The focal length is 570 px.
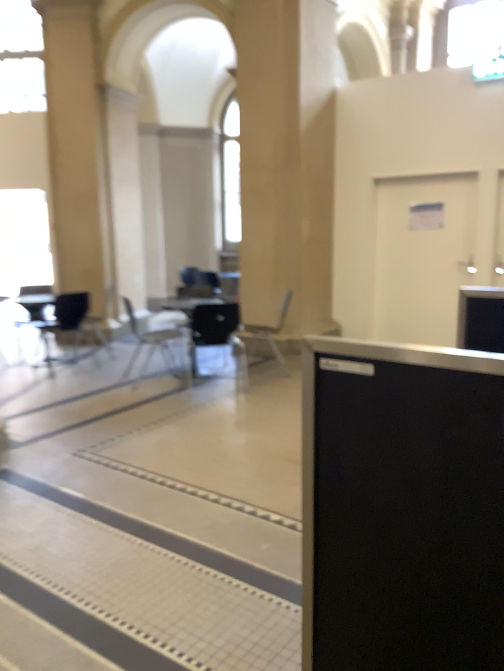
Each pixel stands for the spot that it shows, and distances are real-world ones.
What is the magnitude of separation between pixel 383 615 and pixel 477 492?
37cm

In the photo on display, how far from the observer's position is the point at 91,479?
129 inches

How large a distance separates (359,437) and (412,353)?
0.22 metres

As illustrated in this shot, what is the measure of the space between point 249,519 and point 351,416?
70.2 inches

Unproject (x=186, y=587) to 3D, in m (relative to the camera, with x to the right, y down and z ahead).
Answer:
(-0.27, 1.01, 2.27)

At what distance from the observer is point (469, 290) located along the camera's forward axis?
216cm

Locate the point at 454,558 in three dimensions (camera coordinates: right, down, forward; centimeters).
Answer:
(39, 44, 111)

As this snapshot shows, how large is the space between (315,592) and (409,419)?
500mm

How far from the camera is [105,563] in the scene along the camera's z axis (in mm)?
2441

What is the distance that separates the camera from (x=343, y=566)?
1.26 metres

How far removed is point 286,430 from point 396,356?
3.00 meters

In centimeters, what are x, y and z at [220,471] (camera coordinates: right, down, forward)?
(-19, 82, 337)

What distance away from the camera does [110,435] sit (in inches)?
157

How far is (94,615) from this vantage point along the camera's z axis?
2115 mm

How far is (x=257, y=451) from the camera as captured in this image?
3.67 meters

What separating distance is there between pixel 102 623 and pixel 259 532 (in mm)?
839

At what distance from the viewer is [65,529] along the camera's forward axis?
8.97 feet

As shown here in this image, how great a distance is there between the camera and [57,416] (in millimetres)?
4324
